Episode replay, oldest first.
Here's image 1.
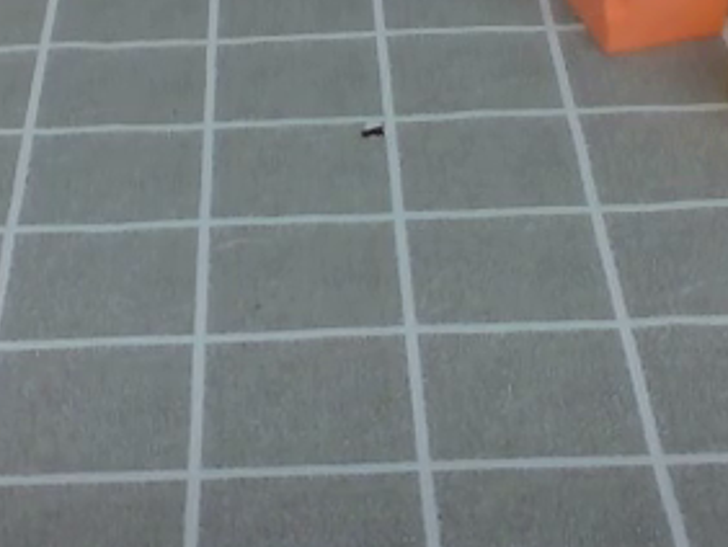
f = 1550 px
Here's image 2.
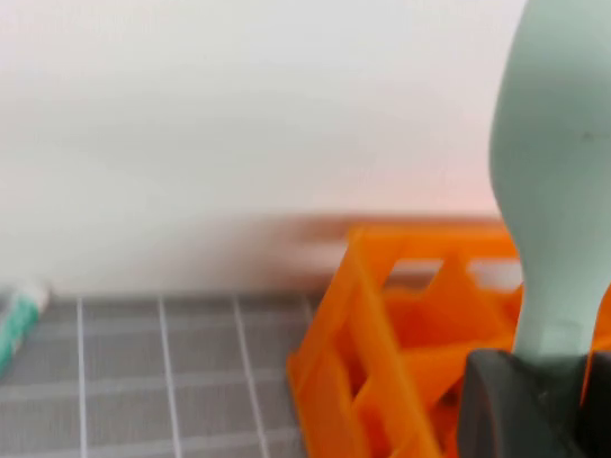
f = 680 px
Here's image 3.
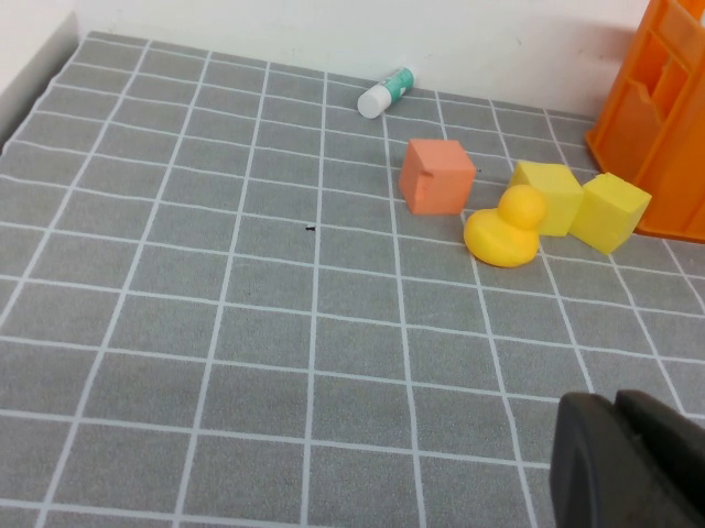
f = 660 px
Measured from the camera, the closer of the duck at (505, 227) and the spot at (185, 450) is the spot at (185, 450).
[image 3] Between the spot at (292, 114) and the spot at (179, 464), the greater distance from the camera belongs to the spot at (292, 114).
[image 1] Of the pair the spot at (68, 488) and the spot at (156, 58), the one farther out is the spot at (156, 58).
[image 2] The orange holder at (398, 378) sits 31 centimetres from the camera.
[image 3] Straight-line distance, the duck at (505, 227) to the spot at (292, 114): 20 centimetres.
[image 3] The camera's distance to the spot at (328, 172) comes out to 48 centimetres.
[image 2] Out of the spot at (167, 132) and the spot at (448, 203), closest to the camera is the spot at (167, 132).
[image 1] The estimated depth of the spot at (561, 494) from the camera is 34 centimetres.
